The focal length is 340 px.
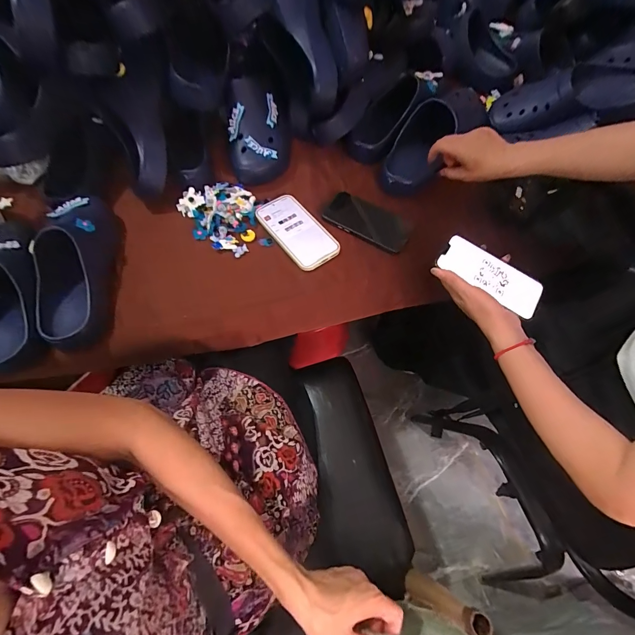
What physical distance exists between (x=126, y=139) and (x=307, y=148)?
342 millimetres

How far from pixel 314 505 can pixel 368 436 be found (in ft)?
0.691

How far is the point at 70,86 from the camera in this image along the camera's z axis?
22.34 inches

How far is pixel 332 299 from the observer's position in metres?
0.591

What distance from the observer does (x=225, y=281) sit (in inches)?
22.09

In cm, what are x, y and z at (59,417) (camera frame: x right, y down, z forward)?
(-20.3, 7.9, 26.8)

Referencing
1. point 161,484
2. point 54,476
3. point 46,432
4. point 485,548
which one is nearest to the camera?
point 54,476

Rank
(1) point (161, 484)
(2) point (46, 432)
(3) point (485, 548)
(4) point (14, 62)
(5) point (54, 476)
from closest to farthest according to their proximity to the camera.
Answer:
(5) point (54, 476) → (2) point (46, 432) → (1) point (161, 484) → (4) point (14, 62) → (3) point (485, 548)

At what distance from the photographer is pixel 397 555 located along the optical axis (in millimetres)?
638

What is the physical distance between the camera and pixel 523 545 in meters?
0.957

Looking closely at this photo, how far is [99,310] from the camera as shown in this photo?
1.771ft

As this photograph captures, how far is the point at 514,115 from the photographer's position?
2.302 feet

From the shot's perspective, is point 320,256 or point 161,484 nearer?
point 161,484

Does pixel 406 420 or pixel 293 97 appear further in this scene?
pixel 406 420

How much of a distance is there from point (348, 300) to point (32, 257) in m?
0.499

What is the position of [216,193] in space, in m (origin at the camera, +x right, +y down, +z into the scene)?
(-0.194, -0.239, 0.653)

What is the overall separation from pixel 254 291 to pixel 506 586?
106.8 cm

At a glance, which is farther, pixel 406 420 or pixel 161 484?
pixel 406 420

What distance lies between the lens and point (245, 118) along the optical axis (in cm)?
64.2

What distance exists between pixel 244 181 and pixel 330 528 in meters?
0.697

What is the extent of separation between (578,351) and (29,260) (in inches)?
34.85

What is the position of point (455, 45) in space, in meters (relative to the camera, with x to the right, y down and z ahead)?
(0.312, -0.616, 0.769)

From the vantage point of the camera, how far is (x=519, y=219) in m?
0.626
